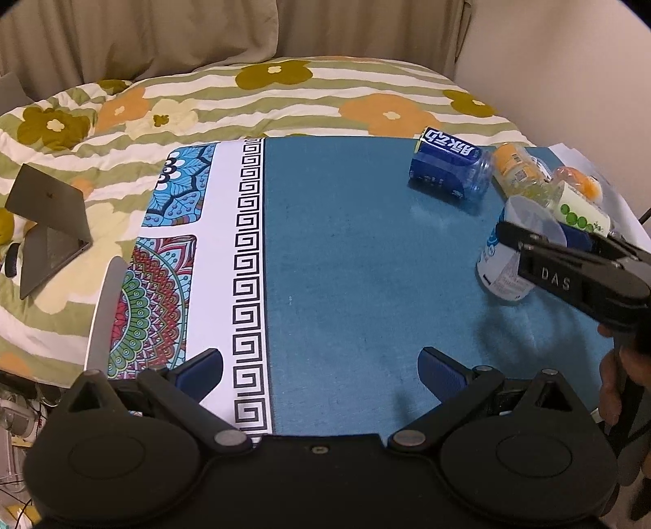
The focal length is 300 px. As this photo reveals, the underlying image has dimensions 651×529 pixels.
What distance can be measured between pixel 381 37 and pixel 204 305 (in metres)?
1.493

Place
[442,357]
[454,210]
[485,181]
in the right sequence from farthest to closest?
[454,210]
[485,181]
[442,357]

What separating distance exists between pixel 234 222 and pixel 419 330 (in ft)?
0.633

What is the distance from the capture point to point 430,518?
38mm

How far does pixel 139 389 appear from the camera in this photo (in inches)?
3.30

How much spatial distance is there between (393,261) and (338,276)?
0.053 m

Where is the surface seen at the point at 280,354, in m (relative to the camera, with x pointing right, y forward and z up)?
(-0.029, 0.216, -0.053)

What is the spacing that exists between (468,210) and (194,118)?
31.74 inches

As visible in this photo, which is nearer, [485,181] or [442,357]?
[442,357]

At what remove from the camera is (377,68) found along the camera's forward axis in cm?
93.5

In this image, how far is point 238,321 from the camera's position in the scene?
22.7 centimetres

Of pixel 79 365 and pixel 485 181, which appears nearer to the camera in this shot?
pixel 485 181

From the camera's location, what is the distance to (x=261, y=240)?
270 mm

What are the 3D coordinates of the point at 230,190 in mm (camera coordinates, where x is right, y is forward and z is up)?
(-95, 304, 98)

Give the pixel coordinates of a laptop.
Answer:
(49, 220)

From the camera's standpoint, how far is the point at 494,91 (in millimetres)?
956

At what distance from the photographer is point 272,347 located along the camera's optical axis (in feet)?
0.716

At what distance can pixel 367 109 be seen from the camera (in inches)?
30.12
